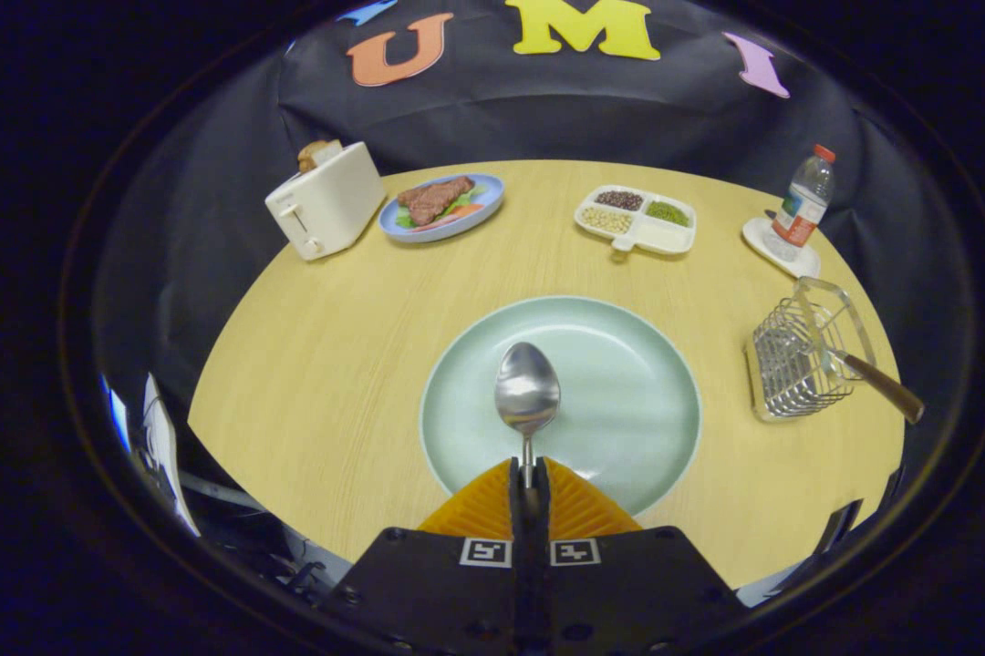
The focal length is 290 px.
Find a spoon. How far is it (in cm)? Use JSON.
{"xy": [526, 420], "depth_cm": 16.8}
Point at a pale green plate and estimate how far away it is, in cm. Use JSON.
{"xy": [620, 435], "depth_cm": 19.0}
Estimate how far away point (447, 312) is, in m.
0.279
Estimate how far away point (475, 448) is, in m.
0.189
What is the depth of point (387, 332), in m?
0.268
